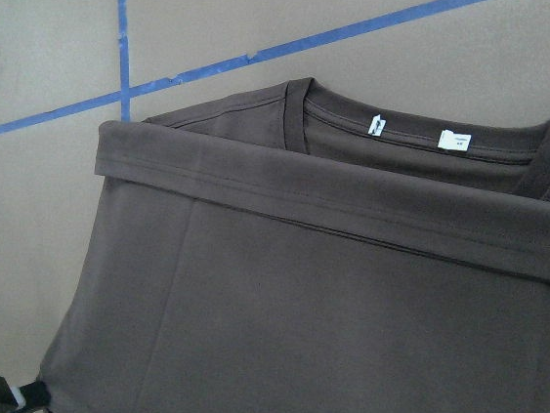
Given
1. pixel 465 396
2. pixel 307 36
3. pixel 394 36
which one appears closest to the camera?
pixel 465 396

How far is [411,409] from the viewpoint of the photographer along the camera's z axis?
29.3 cm

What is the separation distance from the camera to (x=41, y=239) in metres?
0.442

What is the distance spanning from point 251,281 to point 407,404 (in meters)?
0.138

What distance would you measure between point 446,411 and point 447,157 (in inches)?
6.50

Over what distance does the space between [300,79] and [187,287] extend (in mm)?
189

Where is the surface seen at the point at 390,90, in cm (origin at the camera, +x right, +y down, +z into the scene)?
(8.3, -8.4, 32.5)

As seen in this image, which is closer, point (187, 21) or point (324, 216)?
point (324, 216)

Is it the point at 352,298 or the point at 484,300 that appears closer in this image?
the point at 484,300

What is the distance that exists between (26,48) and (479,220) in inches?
18.66

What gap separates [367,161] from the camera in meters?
0.327

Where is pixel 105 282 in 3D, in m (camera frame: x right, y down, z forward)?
(-0.149, 0.067, 0.403)

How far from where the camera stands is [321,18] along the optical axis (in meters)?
0.353

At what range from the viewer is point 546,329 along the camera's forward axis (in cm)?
26.9

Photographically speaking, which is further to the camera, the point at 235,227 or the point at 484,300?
the point at 235,227

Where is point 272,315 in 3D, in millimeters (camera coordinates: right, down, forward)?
(-2, 82, 338)

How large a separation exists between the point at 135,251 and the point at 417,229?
23.6 cm

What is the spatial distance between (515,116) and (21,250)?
447 millimetres

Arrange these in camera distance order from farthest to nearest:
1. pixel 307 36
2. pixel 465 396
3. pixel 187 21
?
pixel 187 21, pixel 307 36, pixel 465 396

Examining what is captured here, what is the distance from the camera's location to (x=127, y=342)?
385mm

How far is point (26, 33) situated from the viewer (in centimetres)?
48.6

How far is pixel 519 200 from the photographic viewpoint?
28.2 centimetres

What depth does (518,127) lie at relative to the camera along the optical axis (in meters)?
0.289
